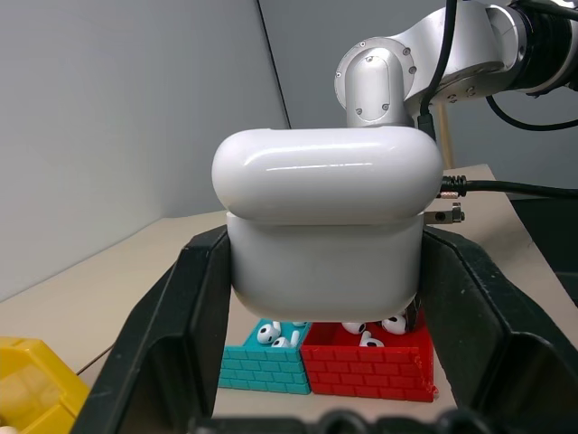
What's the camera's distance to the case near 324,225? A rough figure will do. about 84 mm
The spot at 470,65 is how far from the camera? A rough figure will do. about 228 mm
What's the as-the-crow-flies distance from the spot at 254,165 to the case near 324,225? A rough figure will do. about 22 mm
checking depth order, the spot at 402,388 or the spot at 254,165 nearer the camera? the spot at 254,165
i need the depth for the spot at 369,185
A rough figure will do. about 73 mm
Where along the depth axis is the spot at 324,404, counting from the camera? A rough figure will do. about 210 mm
